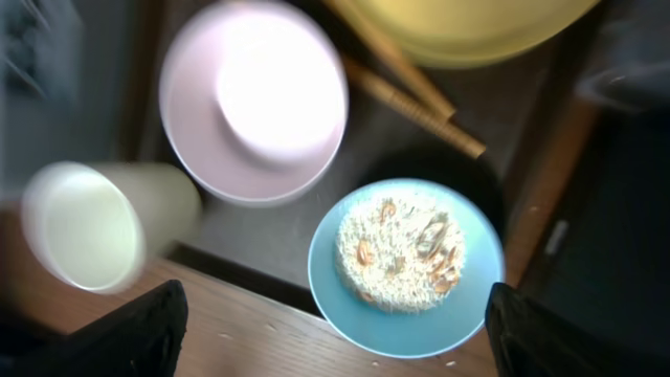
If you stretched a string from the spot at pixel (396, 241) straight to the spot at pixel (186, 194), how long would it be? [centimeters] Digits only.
16.0
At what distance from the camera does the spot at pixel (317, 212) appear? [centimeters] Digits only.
26.2
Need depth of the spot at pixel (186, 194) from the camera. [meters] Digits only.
0.259
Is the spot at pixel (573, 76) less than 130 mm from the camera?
no
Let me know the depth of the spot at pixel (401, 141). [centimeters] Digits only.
24.3
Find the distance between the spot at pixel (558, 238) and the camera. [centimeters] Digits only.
23.1
